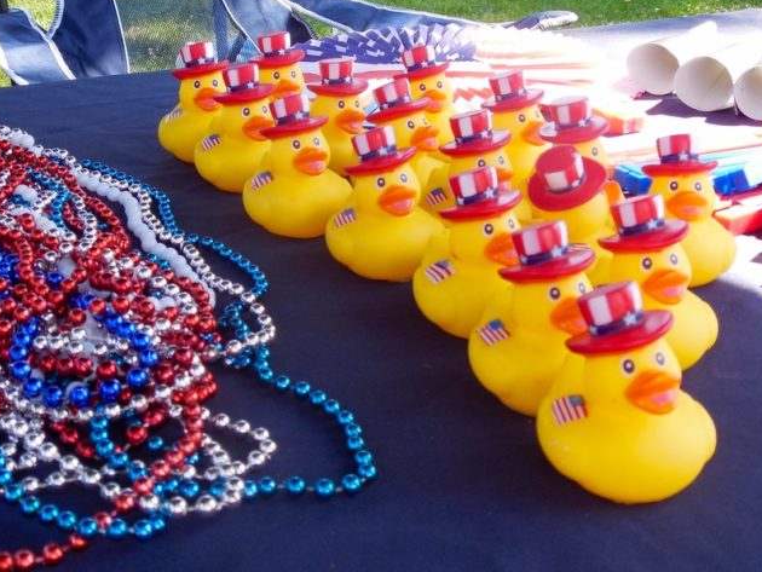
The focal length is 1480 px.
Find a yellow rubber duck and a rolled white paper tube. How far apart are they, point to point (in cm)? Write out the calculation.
Yellow rubber duck: pixel (625, 406), depth ≈ 42.8 cm
Rolled white paper tube: pixel (669, 57), depth ≈ 76.6 cm
Difference in the image plane ≈ 16.6 cm
Depth difference = 76.6 − 42.8 = 33.8 cm
Distance = √(difference in the image plane² + depth difference²) = √(16.6² + 33.8²) = 37.7 cm
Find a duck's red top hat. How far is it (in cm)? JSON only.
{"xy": [618, 321], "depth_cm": 42.0}
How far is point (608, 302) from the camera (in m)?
0.418
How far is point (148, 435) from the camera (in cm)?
47.7
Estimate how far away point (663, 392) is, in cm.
42.1
